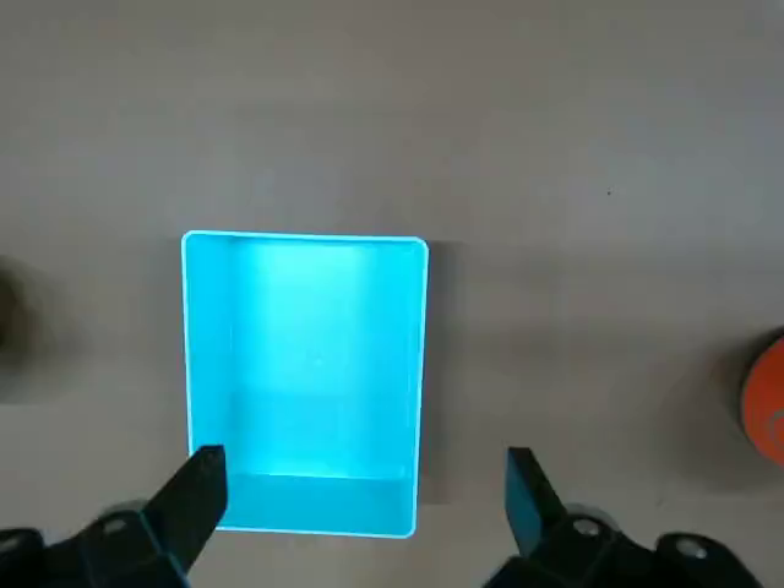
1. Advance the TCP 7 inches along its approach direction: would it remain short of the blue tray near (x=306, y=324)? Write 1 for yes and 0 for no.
1
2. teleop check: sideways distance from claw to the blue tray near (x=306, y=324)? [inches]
4.1 inches to the left
